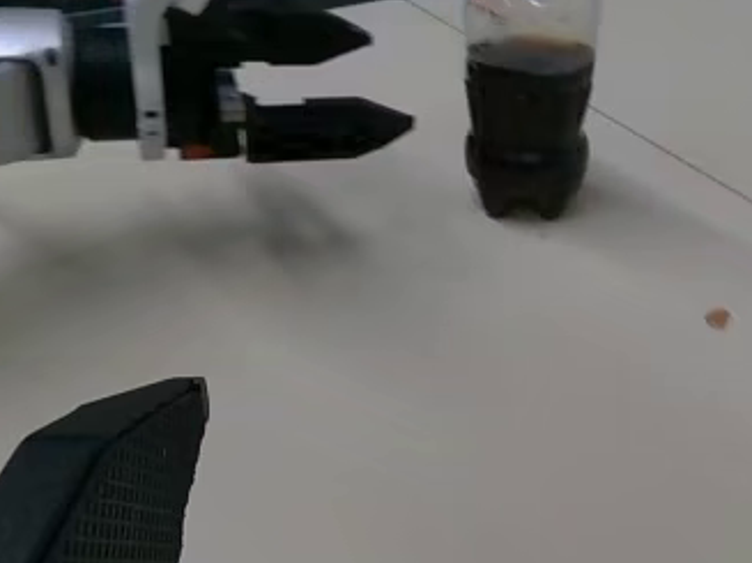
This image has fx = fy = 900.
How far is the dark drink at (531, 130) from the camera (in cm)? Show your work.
Physical size ≈ 8.2 cm
Edges: (531, 37), (531, 210)
Apparent size = 210 − 37 = 173 px
Distance = focal length × physical size ÷ apparent size = 900 × 8.2 ÷ 173 = 42.7 cm
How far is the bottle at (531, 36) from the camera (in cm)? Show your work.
Physical size ≈ 5.8 cm
Edges: (467, 36), (596, 36)
Apparent size = 596 − 467 = 129 px
Distance = focal length × physical size ÷ apparent size = 900 × 5.8 ÷ 129 = 40.5 cm
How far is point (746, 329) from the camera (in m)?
0.365
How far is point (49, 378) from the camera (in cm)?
35.5
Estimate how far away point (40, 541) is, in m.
0.064
